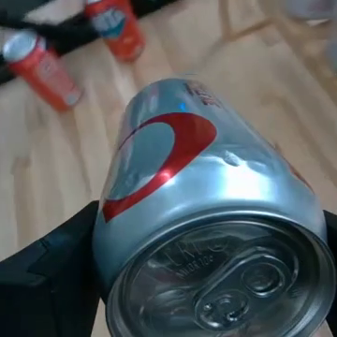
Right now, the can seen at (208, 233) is 4.3 centimetres from the gripper tips.
